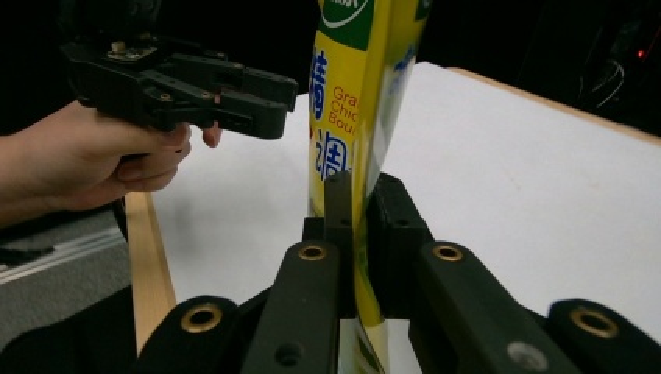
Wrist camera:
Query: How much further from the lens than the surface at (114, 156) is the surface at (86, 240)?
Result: 99.5 centimeters
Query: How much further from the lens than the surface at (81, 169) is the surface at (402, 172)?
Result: 14.5 centimeters
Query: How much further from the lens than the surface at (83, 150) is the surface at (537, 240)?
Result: 6.9 centimeters
